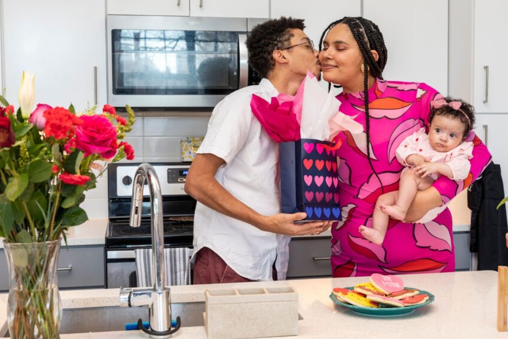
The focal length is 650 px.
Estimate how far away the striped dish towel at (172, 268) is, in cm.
227.3
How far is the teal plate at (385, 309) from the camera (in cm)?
145.5
